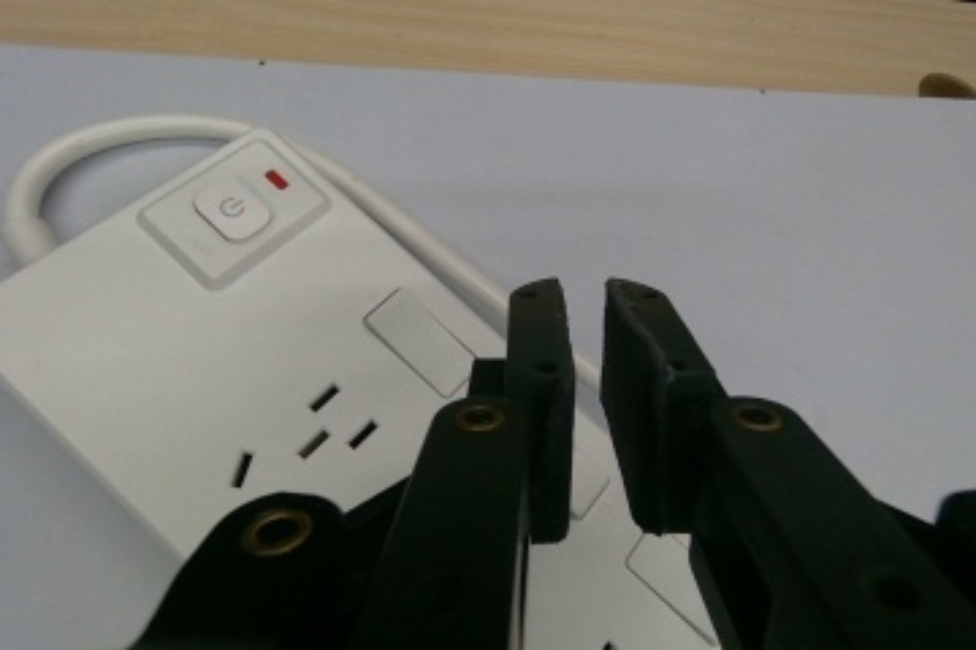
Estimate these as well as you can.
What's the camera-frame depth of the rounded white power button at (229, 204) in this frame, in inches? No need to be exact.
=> 6 inches
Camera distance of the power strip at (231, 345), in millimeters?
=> 138 millimeters
